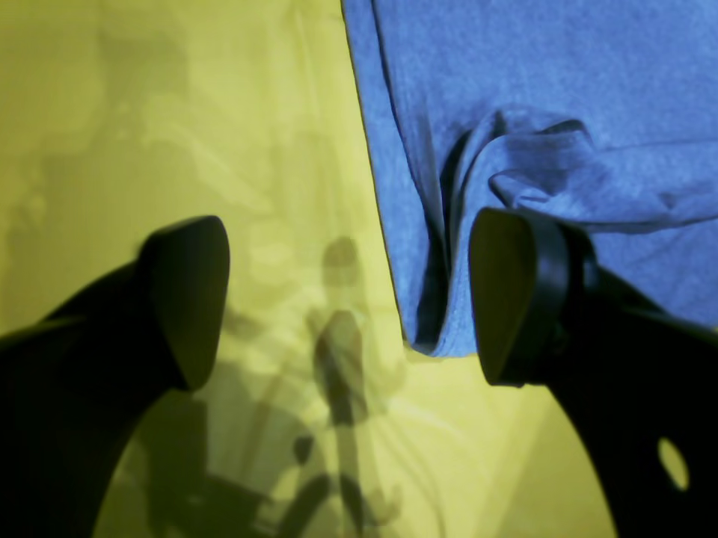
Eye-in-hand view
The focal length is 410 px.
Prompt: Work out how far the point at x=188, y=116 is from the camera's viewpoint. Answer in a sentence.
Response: Looking through the camera, the point at x=188, y=116 is about 23.2 centimeters away.

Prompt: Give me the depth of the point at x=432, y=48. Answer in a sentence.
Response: From where the picture was taken, the point at x=432, y=48 is about 26.5 centimeters away.

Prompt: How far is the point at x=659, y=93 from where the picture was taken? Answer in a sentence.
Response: The point at x=659, y=93 lies at roughly 29.4 centimeters from the camera.

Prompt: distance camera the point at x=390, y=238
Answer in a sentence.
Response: The distance from the camera to the point at x=390, y=238 comes out to 23.2 centimeters.

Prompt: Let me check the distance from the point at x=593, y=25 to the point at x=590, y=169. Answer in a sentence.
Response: The distance from the point at x=593, y=25 to the point at x=590, y=169 is 15.0 centimeters.

